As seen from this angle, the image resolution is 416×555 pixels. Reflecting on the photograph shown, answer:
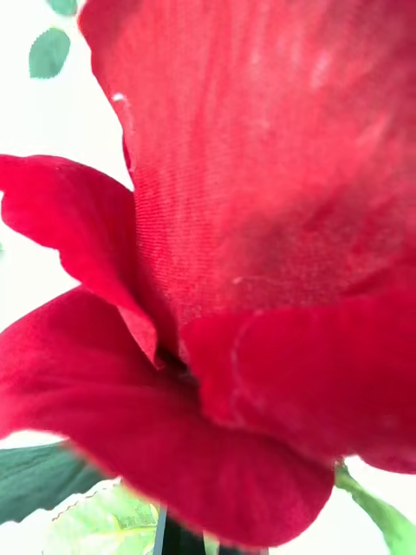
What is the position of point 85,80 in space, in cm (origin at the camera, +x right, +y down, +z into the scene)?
(-9.8, -16.4, 27.9)

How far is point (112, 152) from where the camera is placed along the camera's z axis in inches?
11.28

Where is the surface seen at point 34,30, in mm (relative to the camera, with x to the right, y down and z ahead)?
(-137, -200, 272)

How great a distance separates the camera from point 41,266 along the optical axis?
0.290 metres

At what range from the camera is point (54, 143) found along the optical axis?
281 millimetres

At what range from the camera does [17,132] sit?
278mm

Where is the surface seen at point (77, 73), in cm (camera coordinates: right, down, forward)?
(-10.4, -17.0, 27.8)

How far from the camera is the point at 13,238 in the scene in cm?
28.7

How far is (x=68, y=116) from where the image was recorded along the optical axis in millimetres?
281

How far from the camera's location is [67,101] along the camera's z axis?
0.279 m

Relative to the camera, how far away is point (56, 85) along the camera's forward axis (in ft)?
0.910

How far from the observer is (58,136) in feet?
0.922
